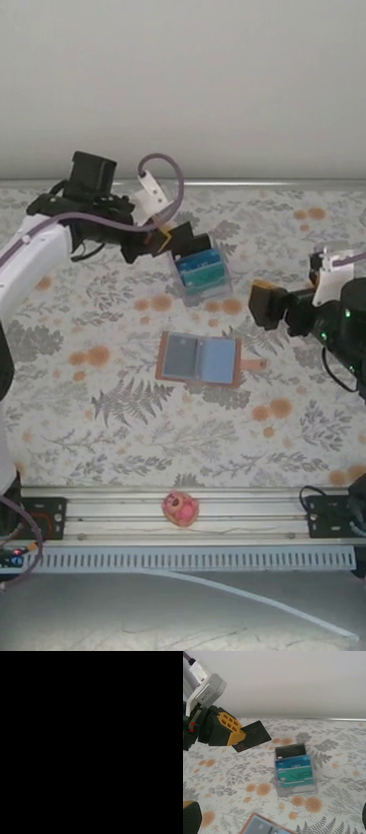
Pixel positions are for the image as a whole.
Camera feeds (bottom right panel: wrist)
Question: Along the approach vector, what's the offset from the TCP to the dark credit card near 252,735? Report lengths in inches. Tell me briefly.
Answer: 9.5 inches or so.

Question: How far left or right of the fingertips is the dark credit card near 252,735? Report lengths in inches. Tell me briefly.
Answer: I'd say 2.3 inches left.

